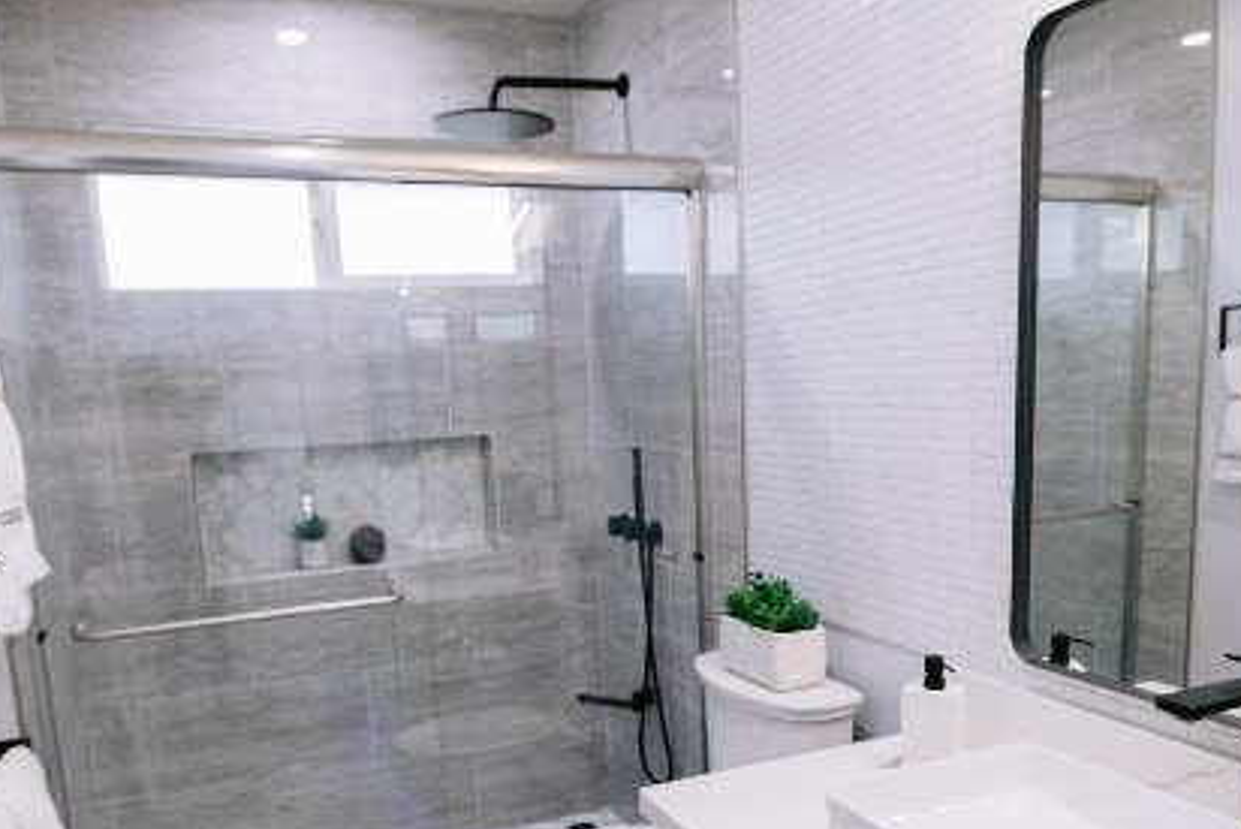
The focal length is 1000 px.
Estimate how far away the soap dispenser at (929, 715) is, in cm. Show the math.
Edge pixels: (931, 653), (931, 759)
Physical size ≈ 17.8 cm
Apparent size = 759 - 653 = 106 px
Depth = focal length * physical size / apparent size = 1000 * 17.8 / 106 = 167.9 cm
